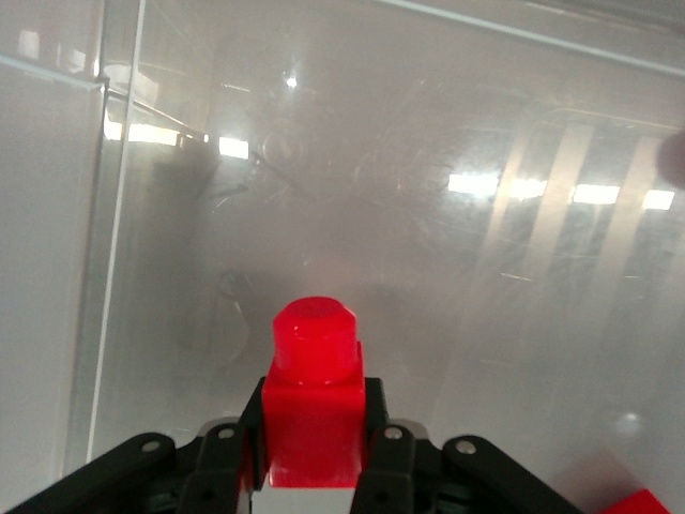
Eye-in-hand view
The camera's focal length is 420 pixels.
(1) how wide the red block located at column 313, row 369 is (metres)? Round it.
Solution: 0.03
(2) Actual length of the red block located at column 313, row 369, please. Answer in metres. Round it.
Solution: 0.06
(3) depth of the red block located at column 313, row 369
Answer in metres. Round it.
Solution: 0.12
